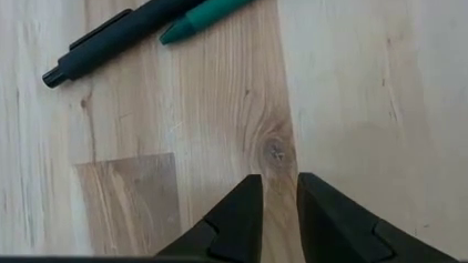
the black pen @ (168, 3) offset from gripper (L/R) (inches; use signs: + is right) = -1.6
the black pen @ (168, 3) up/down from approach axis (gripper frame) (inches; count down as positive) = -2.1
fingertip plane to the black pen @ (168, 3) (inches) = 1.7
